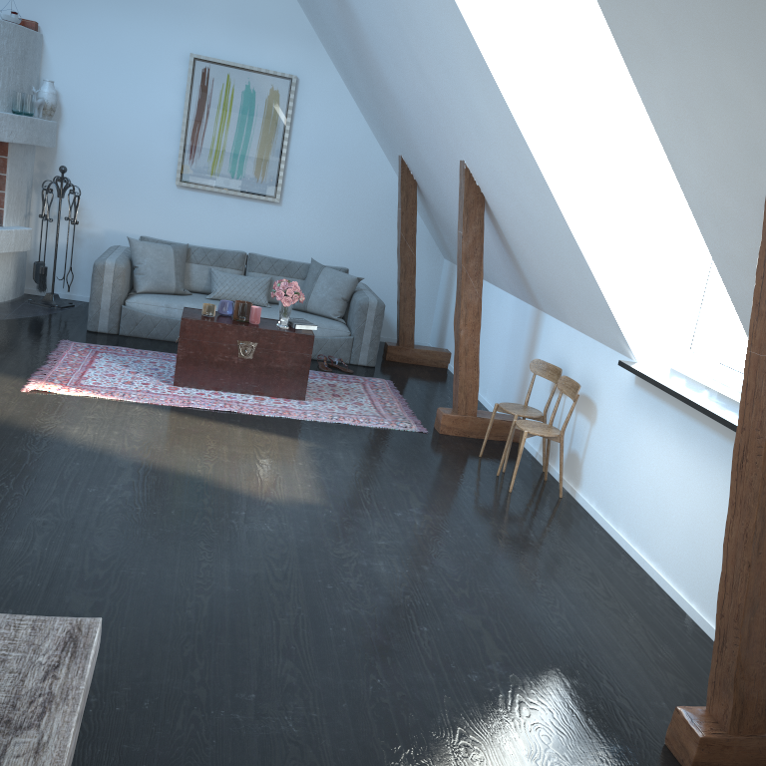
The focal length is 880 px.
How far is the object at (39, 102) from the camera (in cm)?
758.6
